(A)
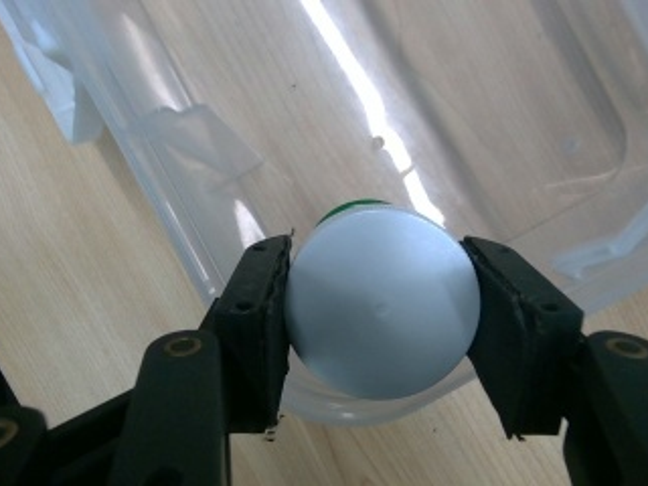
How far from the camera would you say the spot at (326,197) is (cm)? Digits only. 21.2
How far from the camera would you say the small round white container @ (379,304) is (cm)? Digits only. 8.3
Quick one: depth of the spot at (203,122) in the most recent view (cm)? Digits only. 21.5
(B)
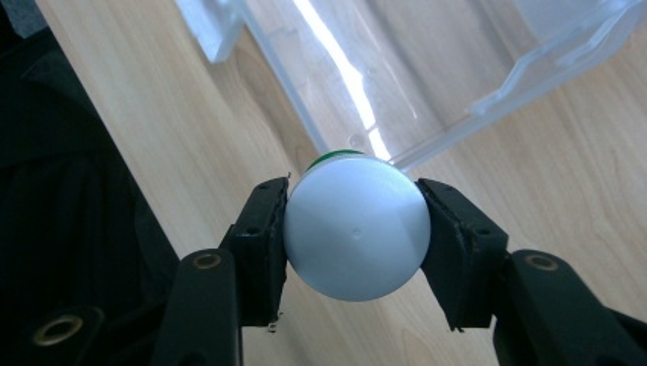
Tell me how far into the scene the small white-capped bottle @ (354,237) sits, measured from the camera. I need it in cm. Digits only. 8.4
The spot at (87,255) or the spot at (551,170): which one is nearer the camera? spot at (551,170)
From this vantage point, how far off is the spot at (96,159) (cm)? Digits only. 32.9
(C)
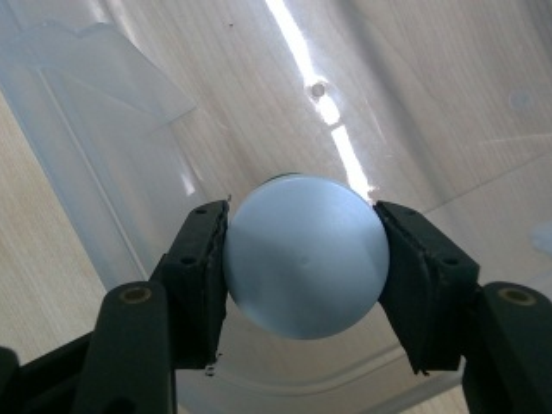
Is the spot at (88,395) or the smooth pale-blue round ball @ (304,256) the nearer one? spot at (88,395)
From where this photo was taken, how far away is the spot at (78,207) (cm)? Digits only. 17.4
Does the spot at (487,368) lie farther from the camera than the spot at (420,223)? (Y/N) N
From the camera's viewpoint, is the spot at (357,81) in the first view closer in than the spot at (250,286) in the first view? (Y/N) N
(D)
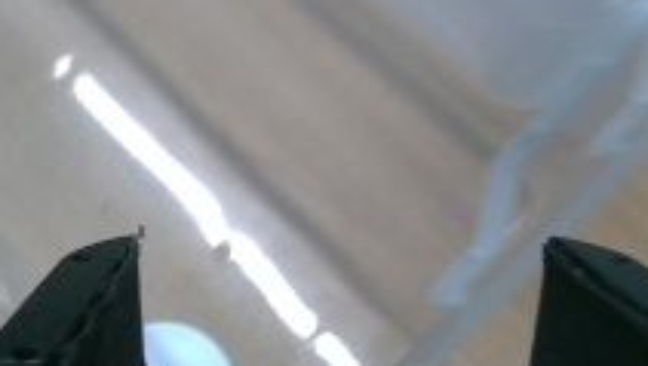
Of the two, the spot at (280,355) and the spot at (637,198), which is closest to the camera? spot at (280,355)
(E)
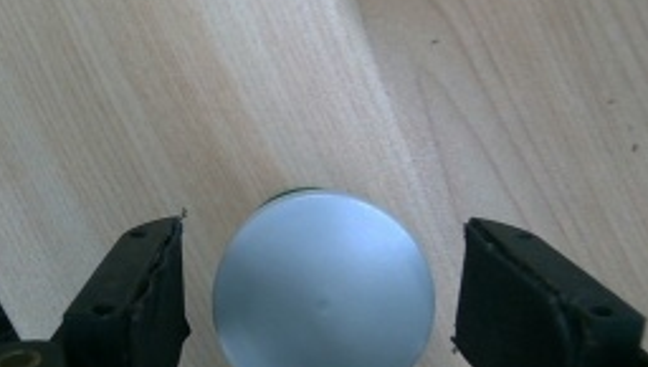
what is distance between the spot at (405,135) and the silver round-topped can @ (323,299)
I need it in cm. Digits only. 6.6
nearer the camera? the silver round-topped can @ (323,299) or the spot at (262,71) silver round-topped can @ (323,299)
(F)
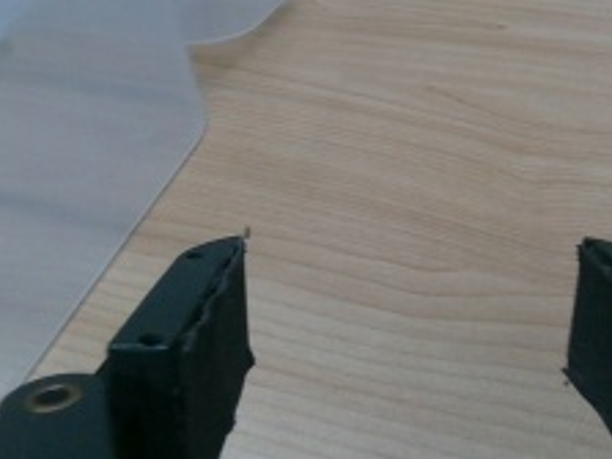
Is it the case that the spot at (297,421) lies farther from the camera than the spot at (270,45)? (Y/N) N
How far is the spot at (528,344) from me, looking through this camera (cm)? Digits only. 17.3
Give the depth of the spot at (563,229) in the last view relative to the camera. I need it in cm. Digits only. 20.1
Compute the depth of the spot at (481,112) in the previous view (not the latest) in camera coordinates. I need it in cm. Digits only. 15.3
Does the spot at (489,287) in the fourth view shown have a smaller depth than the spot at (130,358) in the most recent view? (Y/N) N
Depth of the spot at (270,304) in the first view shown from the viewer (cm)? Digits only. 7.7
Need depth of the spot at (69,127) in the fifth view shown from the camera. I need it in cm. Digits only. 14.5
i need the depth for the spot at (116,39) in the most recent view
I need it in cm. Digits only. 19.7
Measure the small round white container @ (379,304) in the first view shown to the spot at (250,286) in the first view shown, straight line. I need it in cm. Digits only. 2.4
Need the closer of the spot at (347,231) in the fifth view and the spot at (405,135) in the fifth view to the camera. spot at (347,231) in the fifth view
